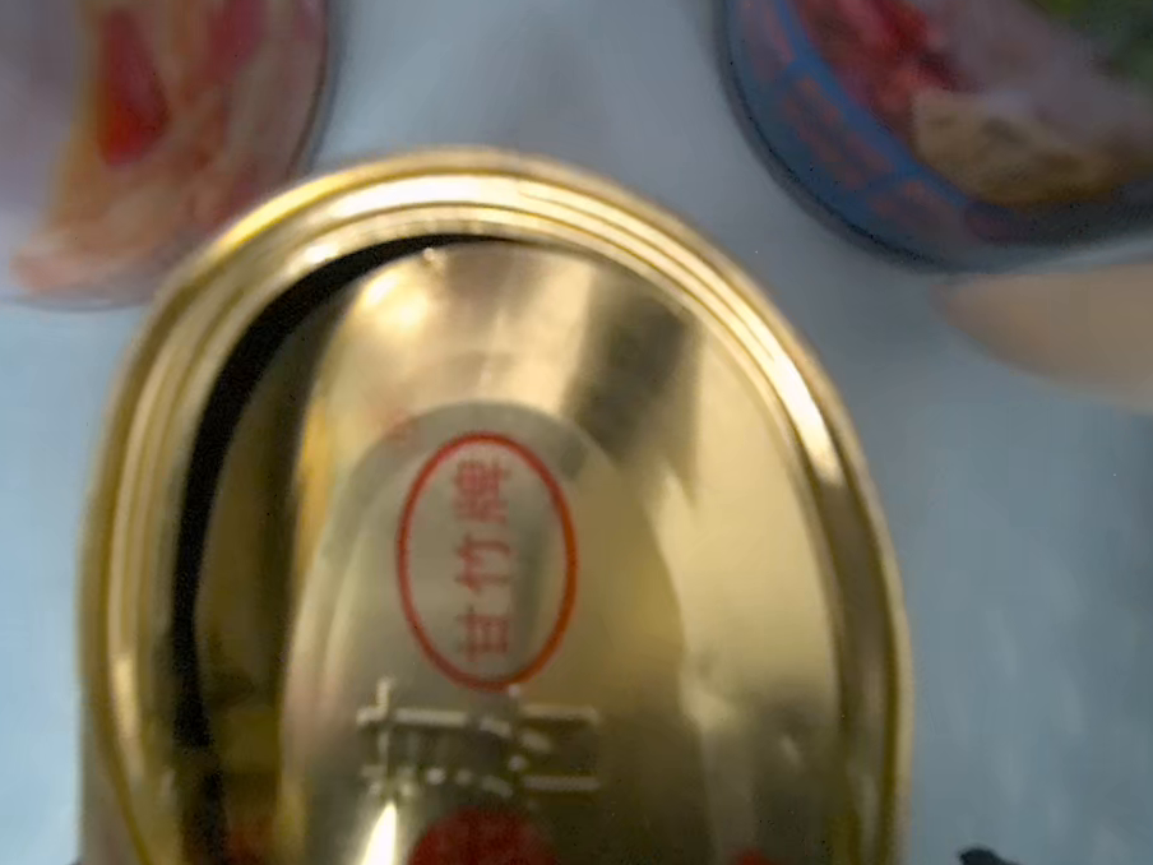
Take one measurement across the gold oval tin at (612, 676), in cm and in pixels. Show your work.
True span ≈ 6.6 cm
Edge pixels: (84, 676), (907, 676)
Span in pixels = 907 - 84 = 823 px
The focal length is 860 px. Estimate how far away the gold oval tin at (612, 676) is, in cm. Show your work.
Depth = focal length × true span / span in pixels = 860 × 6.6 / 823 = 6.9 cm
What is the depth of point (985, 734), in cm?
11.6
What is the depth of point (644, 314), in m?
0.069
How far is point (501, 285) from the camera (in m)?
0.070
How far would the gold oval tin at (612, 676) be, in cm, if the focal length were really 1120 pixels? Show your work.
Depth = focal length × true span / span in pixels = 1120 × 6.6 / 823 = 9.0 cm
